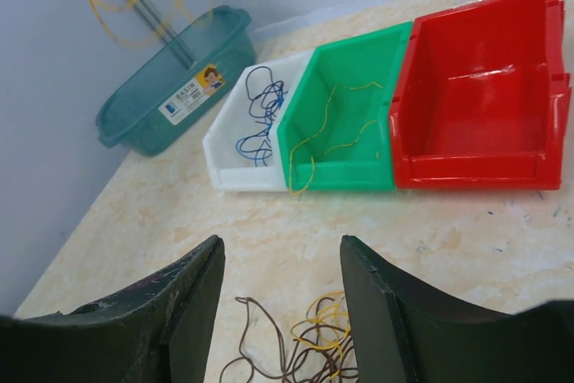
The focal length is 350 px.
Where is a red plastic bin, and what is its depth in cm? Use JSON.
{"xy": [479, 111], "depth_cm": 34.7}
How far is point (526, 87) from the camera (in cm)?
33.4
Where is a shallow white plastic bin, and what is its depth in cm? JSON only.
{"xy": [239, 173], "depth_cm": 41.9}
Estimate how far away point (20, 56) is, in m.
0.634
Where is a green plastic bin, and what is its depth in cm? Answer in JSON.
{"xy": [356, 61], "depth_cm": 41.0}
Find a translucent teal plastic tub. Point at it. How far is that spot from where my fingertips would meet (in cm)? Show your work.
Where the fingertips would meet: pixel (283, 241), depth: about 14.9 cm
Translucent teal plastic tub: pixel (190, 73), depth: about 59.9 cm
Ahead = object depth - fingertip depth = 59.9 - 14.9 = 45.0 cm
Right of the fingertips: about -17.5 cm
Down from the fingertips: about -23.0 cm
Total distance = sqrt(ahead^2 + right^2 + down^2) = sqrt(45.0^2 + (-17.5)^2 + (-23.0)^2) = 53.5 cm
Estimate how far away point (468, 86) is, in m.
0.371
